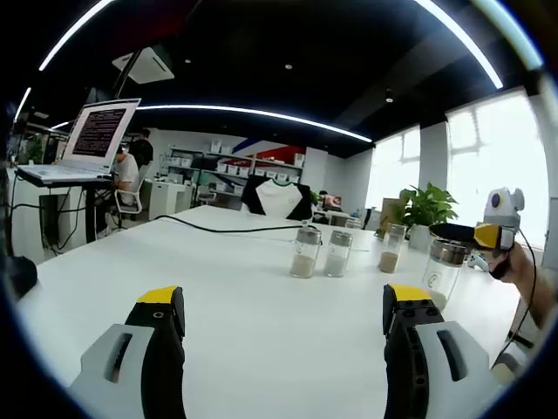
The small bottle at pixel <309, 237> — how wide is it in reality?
roughly 40 millimetres
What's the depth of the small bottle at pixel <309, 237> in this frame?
roughly 317 millimetres
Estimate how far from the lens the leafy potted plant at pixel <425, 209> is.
roughly 748 millimetres
